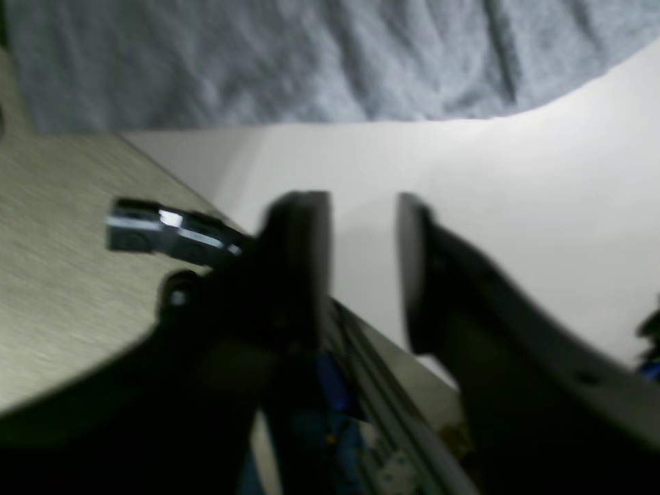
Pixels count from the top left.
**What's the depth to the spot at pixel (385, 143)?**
Approx. 21.2cm

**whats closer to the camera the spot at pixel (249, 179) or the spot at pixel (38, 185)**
The spot at pixel (249, 179)

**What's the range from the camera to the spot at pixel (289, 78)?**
Approx. 17.9cm

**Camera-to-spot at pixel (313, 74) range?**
Approx. 18.2cm

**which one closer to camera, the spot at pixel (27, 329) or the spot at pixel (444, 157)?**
The spot at pixel (444, 157)

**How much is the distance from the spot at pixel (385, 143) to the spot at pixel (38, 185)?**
Approx. 85.0cm

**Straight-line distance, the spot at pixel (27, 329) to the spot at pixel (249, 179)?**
Approx. 99.3cm

